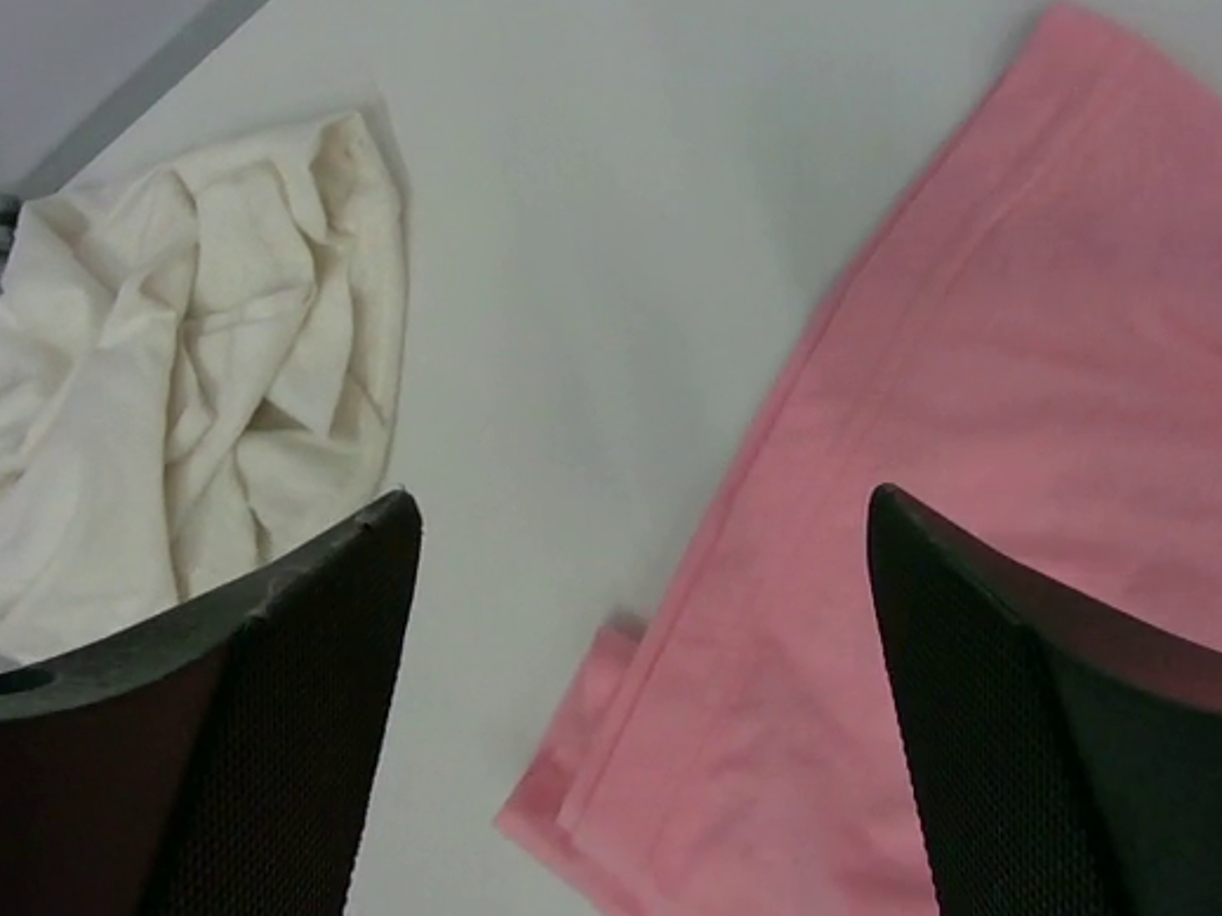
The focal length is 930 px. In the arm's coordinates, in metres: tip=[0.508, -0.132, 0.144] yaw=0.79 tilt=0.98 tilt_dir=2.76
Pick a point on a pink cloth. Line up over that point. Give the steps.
Pink cloth: at (1105, 342)
Going straight down, the gripper lands at: (859, 457)
Gap right in the picture ≈ 0.061 m
Gap up in the picture ≈ 0.029 m
Picture right, in the arm's axes = (cos(yaw), sin(yaw)) = (cos(0.79), sin(0.79)) = (0.704, 0.710)
Picture up, in the arm's axes = (-sin(yaw), cos(yaw)) = (-0.710, 0.704)
Move = gap right × picture right + gap up × picture up = 0.061 × (0.704, 0.710) + 0.029 × (-0.710, 0.704) = (0.022, 0.064) m
Goal = tip + move = (0.508, -0.132) + (0.022, 0.064) = (0.530, -0.068) m
Length of the move = √(0.022² + 0.064²) = 0.068 m
Lined up to begin with (within 0.02 m)? 0.068 ≥ 0.02, so no
